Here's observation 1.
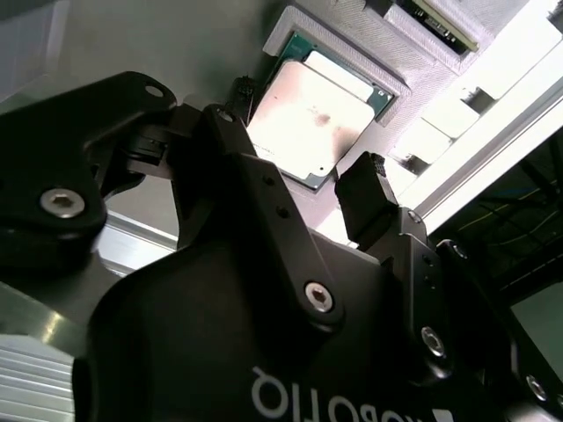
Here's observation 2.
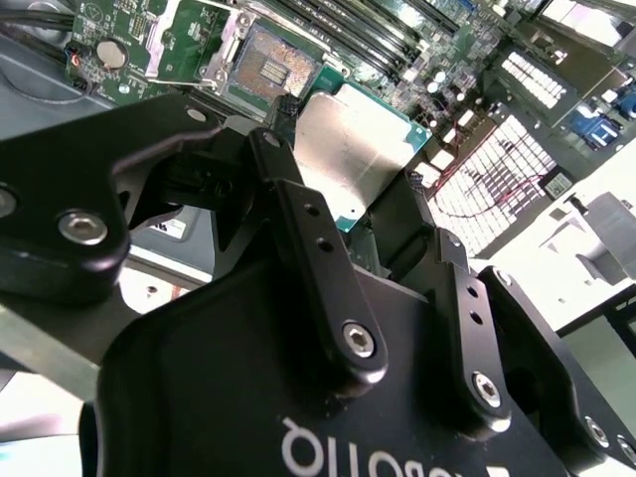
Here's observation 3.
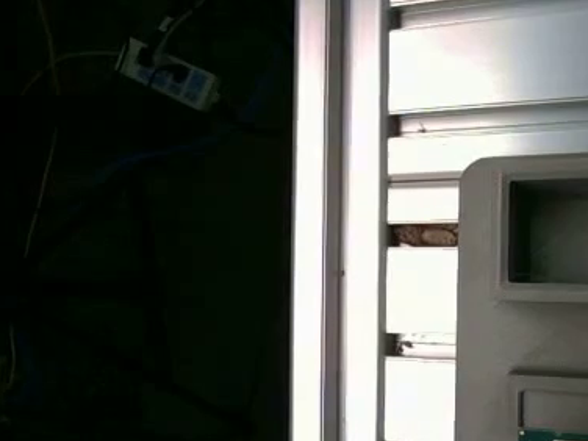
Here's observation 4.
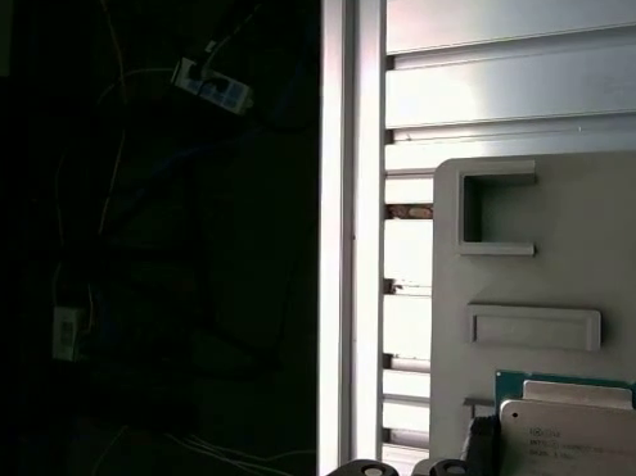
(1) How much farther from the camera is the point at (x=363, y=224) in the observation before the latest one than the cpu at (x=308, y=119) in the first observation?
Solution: 7.6 centimeters.
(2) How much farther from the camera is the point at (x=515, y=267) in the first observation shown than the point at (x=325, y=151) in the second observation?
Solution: 126.8 centimeters.
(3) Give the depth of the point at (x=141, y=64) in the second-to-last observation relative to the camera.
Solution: 133.1 centimeters.
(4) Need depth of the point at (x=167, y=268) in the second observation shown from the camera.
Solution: 23.9 centimeters.
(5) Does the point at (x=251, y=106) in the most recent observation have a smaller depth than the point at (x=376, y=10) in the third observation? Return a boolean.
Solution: False
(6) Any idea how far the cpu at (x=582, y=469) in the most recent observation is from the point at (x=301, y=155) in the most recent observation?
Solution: 107.7 centimeters.
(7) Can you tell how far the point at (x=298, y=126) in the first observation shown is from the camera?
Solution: 14.4 centimeters.
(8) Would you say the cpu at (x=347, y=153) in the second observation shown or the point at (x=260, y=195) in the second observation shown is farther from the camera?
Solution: The cpu at (x=347, y=153) in the second observation shown.
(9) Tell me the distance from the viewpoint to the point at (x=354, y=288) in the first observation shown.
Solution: 8.6 centimeters.
